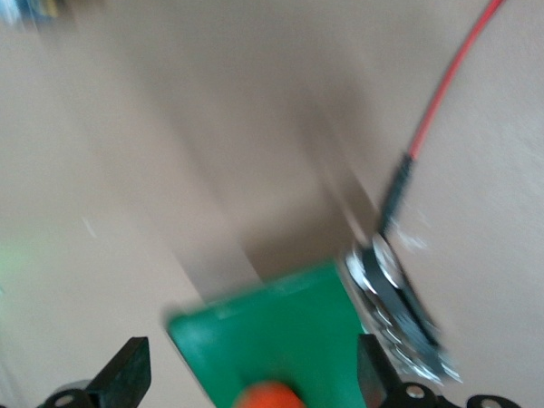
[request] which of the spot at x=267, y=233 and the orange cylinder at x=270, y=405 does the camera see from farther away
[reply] the spot at x=267, y=233
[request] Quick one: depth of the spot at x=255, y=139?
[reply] roughly 0.27 meters
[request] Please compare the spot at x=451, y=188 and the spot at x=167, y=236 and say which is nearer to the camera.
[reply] the spot at x=451, y=188
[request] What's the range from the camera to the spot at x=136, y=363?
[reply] roughly 0.14 meters
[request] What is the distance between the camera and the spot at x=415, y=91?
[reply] roughly 0.22 meters
